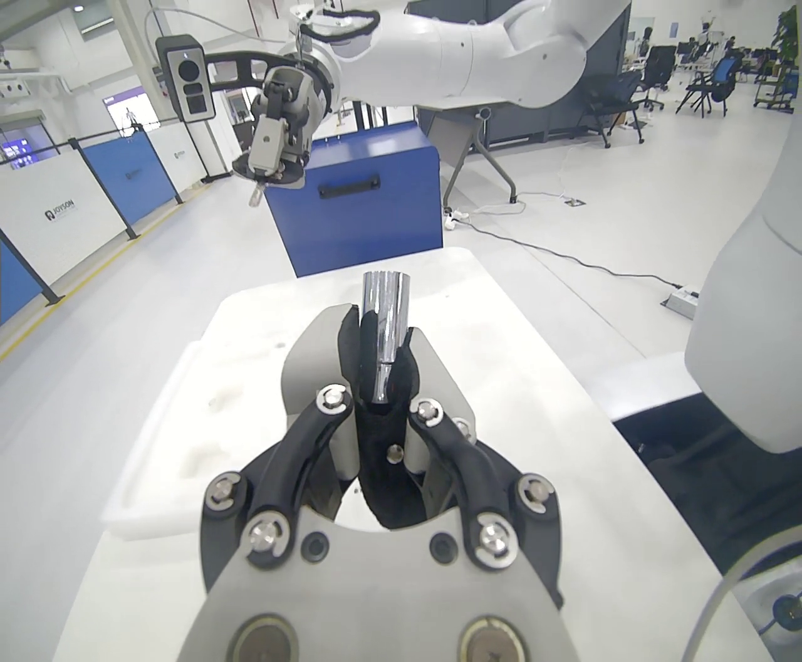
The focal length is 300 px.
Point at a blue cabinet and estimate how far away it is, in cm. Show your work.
Location: (358, 200)
Endpoints: (273, 216), (439, 180)
Apparent span = sqrt((439 - 273)^2 + (216 - 180)^2) = 170 px
True span ≈ 40.1 cm
Distance from the camera = focal length * true span / apparent span = 300 * 40.1 / 170 = 70.8 cm
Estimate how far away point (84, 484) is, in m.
1.062
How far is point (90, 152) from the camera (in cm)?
308.5
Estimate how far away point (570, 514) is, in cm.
26.3
